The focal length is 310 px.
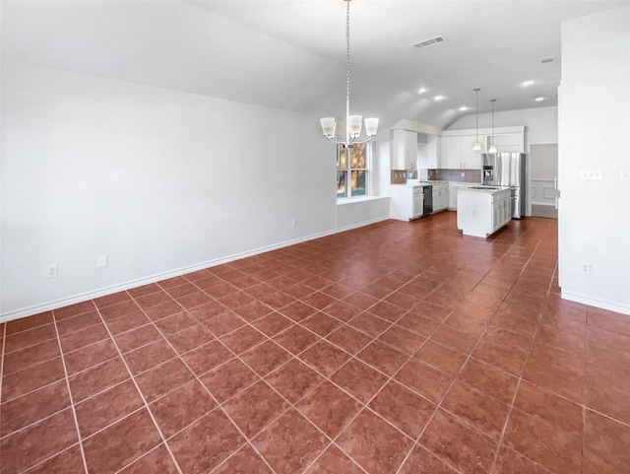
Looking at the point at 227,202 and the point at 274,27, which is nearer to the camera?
the point at 274,27

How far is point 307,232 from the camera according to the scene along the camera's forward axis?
6.34 meters

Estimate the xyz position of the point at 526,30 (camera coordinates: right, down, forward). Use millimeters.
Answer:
(2513, -2460, 3736)

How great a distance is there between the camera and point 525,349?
2.54 m

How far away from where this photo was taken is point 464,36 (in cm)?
389

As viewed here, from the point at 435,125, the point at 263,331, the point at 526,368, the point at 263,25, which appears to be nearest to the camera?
the point at 526,368

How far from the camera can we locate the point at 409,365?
2369 millimetres

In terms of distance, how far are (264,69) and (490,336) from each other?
4.20m

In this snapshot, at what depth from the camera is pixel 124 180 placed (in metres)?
3.83

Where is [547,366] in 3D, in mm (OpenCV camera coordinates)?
(1723, 955, 2324)

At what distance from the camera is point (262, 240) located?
18.2ft

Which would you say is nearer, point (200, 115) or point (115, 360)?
point (115, 360)

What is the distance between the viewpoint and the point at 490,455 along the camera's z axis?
1610 millimetres

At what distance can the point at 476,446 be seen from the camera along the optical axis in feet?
5.46

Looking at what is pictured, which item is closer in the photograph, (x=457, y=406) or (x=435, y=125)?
(x=457, y=406)

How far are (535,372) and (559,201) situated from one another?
2178 millimetres

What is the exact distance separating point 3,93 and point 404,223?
7345 millimetres

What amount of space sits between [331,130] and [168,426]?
3003 mm

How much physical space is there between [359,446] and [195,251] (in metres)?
3.69

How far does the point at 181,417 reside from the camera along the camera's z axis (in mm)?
1910

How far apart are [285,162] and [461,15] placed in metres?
3.33

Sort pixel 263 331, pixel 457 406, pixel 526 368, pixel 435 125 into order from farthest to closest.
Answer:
pixel 435 125
pixel 263 331
pixel 526 368
pixel 457 406

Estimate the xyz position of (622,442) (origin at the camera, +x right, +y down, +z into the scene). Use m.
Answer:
(1.63, 1.09, 1.67)
